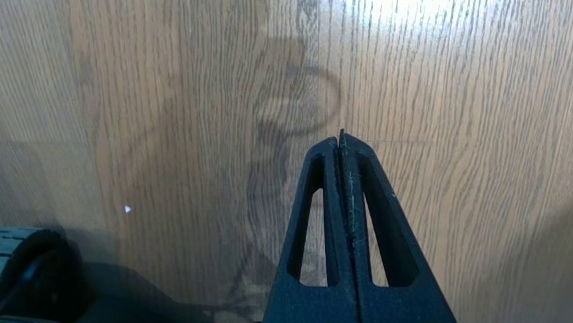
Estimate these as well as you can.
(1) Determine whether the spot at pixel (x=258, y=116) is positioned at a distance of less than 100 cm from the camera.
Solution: yes
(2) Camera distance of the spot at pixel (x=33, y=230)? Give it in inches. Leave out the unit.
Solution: 19
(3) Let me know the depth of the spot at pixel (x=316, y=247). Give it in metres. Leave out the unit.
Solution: 0.50
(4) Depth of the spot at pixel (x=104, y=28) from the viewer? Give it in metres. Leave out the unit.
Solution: 0.43
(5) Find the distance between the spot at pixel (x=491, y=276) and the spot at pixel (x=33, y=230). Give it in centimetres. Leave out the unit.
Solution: 53
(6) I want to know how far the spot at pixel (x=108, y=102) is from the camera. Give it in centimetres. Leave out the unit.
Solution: 46
